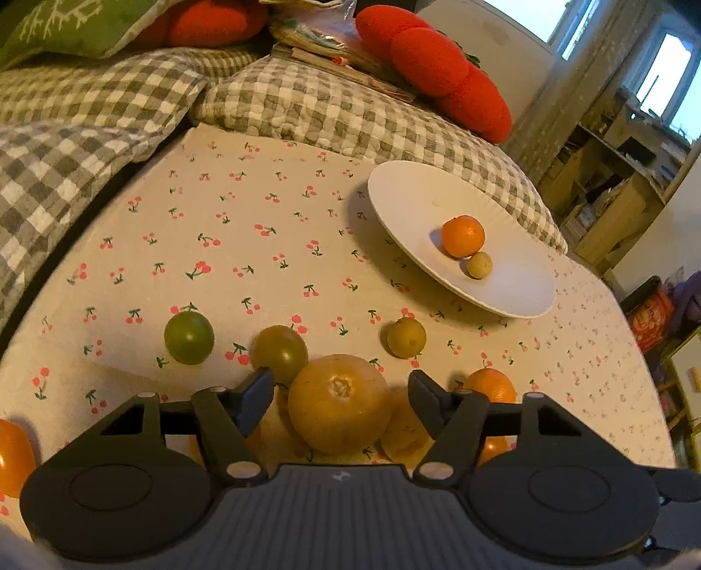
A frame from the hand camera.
> Give your best guess for how wide the large yellow-orange fruit is. Use cm. Answer in JSON.
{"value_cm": 5.0}
> need distance the large yellow-orange fruit at (x=340, y=404) to the white plate at (x=421, y=197)
Use cm. Answer in JSON.
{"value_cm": 25.6}
> Nearer to camera: the white plate, or the large yellow-orange fruit? Answer in JSON.
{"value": "large yellow-orange fruit"}
